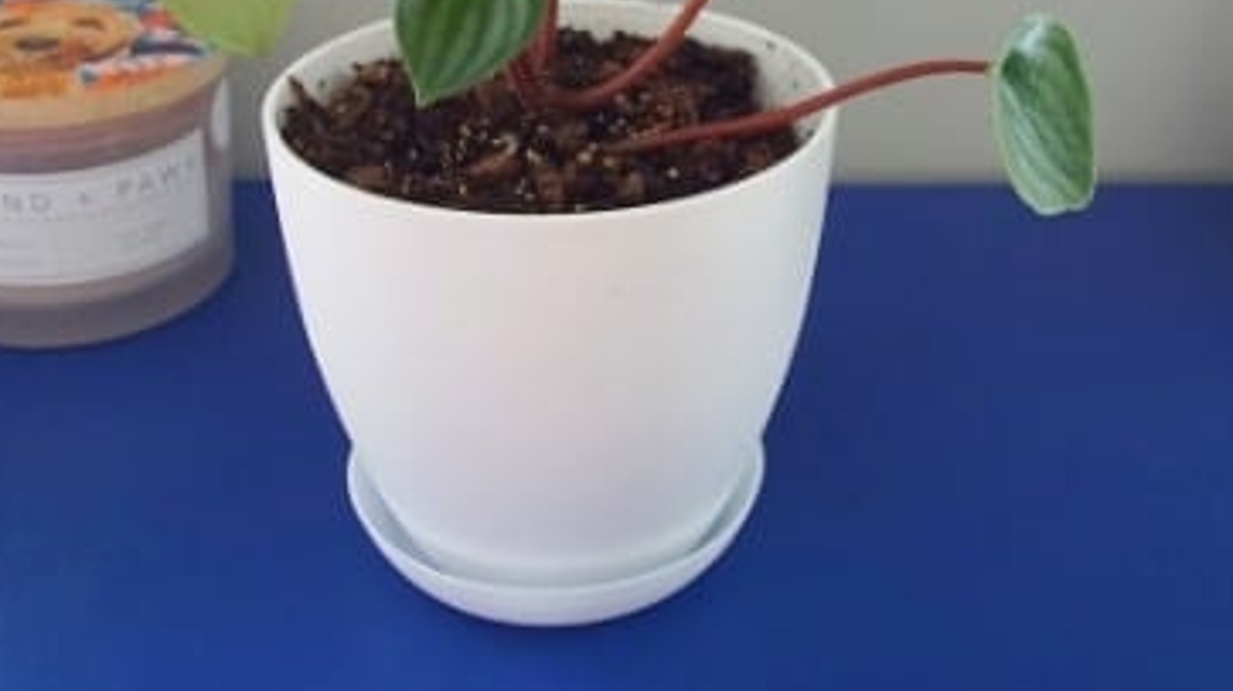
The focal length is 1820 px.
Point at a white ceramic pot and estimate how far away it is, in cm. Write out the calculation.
Pixel: (556, 359)
Endpoints: (352, 481), (829, 182)
Size in pixels = sqrt((829 - 352)^2 + (481 - 182)^2) = 563 px
Real size ≈ 14.2 cm
Depth = focal length * real size / size in pixels = 1820 * 14.2 / 563 = 45.9 cm
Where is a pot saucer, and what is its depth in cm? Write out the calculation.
Pixel: (550, 597)
Endpoints: (386, 559), (730, 546)
Size in pixels = sqrt((730 - 386)^2 + (559 - 546)^2) = 344 px
Real size ≈ 9.3 cm
Depth = focal length * real size / size in pixels = 1820 * 9.3 / 344 = 49.2 cm
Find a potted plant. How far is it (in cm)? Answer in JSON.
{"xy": [584, 151], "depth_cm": 47.4}
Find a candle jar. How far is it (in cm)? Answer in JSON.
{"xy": [63, 165], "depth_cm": 58.5}
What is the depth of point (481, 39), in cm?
40.6
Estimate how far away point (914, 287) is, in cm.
65.8
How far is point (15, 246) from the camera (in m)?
0.591
